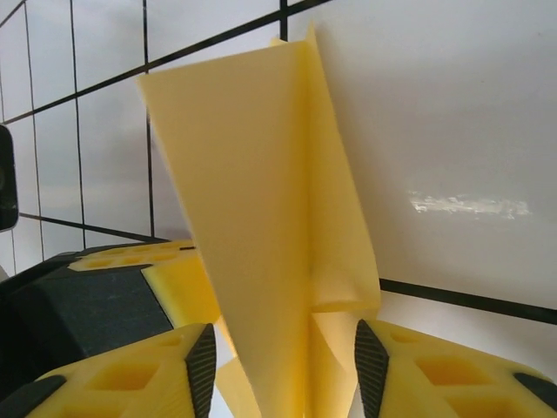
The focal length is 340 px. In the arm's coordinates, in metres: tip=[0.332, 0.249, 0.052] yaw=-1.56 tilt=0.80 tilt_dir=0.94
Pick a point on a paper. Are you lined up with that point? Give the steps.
Paper: pixel (244, 122)
Going straight down, the gripper lands at: (350, 308)
Error right in the image ≈ -0.014 m
Error up in the image ≈ 0.061 m
Image right, in the arm's axes = (cos(yaw), sin(yaw)) = (cos(-1.56), sin(-1.56)) = (0.011, -1.000)
Image up, in the arm's axes = (-sin(yaw), cos(yaw)) = (1.000, 0.011)
Move = error right · image right + error up · image up = -0.014 · (0.011, -1.000) + 0.061 · (1.000, 0.011) = (0.061, 0.015) m
New position = tip + move = (0.332, 0.249) + (0.061, 0.015) = (0.393, 0.264) m
Length of the move = √(0.061² + 0.015²) = 0.063 m
Lined up (within 0.02 m)? 0.063 ≥ 0.02, so no
